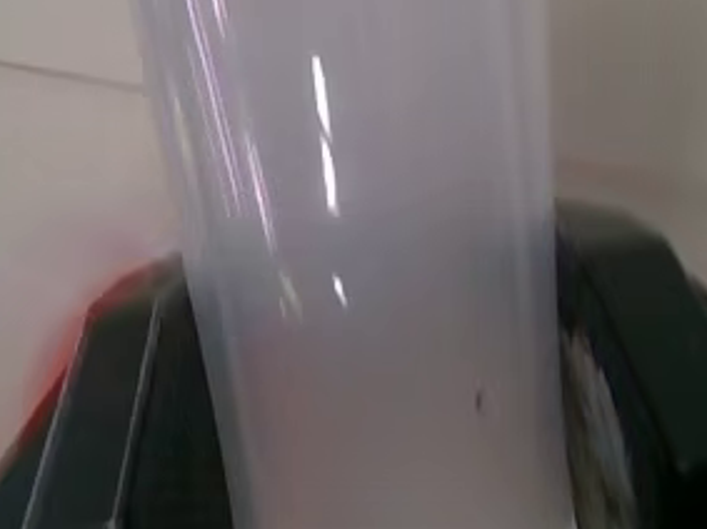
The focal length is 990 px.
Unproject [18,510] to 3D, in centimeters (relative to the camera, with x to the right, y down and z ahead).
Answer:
(-2.1, 1.5, 6.1)

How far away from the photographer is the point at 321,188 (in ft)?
0.249

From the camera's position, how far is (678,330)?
67 mm

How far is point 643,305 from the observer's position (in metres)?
0.069

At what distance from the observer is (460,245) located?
77 mm

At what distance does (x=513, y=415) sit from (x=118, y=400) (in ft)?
0.103

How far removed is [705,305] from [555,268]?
13mm

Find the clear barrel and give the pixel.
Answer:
(380, 370)

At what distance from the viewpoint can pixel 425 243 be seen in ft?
0.250

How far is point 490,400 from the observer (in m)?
0.079

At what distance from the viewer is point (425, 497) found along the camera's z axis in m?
0.081

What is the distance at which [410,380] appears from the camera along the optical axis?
78 mm

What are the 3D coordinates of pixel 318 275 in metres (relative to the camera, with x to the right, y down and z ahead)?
(-0.003, 0.001, 0.077)
